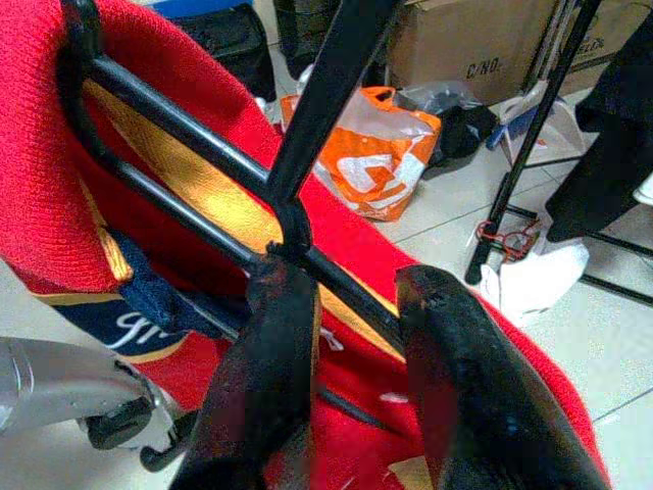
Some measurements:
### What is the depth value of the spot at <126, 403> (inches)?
About 21.7 inches

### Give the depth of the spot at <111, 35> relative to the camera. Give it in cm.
About 9.2 centimeters

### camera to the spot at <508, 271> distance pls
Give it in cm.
About 93.7 centimeters

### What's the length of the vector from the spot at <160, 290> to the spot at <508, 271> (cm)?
About 94.2 centimeters

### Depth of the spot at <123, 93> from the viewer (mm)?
About 85 millimeters

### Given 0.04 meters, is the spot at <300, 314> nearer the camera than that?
No

